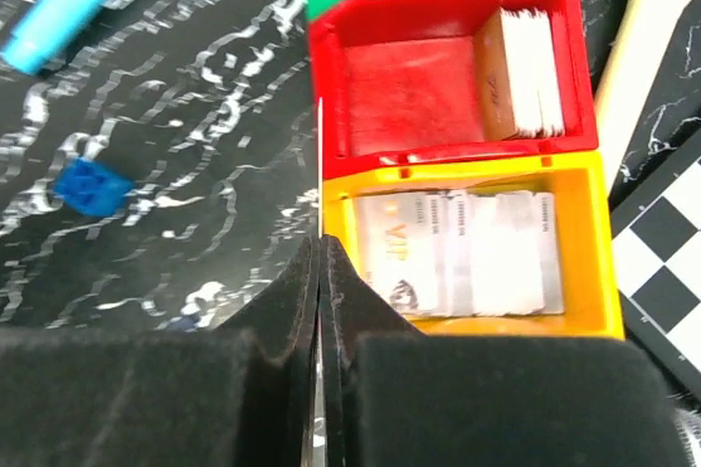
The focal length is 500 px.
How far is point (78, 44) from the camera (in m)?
0.418
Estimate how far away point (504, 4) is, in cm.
34.3
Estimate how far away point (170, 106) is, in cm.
40.8
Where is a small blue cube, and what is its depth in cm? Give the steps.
Position in the image: (91, 189)
Opposite edges: (62, 173), (121, 205)
Apparent size = √((121 - 62)² + (205 - 173)²) = 67 px
Actual size ≈ 4.9 cm
Distance from the camera = focal length × actual size / apparent size = 500 × 4.9 / 67 = 36.6 cm
